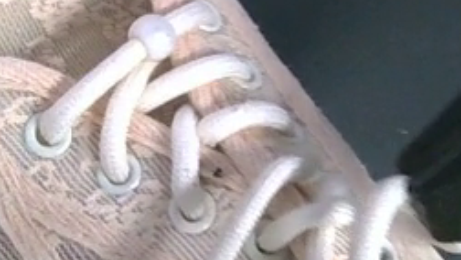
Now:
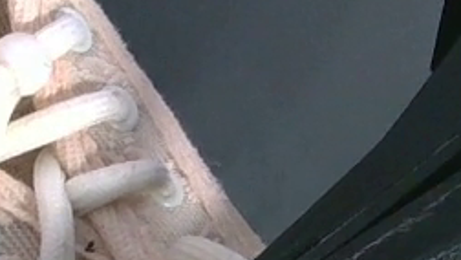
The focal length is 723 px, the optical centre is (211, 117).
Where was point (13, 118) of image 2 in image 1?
[152, 77]
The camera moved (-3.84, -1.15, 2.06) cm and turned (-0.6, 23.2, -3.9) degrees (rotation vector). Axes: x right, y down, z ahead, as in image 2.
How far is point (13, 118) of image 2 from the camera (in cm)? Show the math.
Match in image 1: (152, 77)
Lens distortion: small
Corrected for the turn = (152, 77) rotated by (0.6, -23.2, 3.9) degrees = (-167, 48)
Disparity in x = -167 - 13 = -180 px
Pixels from centre = -167 - 211 = -378 px
Depth = (focal length * move right - pixels from centre * move ahead) / disparity = (723 * (-3.84) - (-378) * 2.06) / (-180) = (-2776.32 - (-778.68)) / (-180) = -1997.64 / (-180) = 11.1 cm
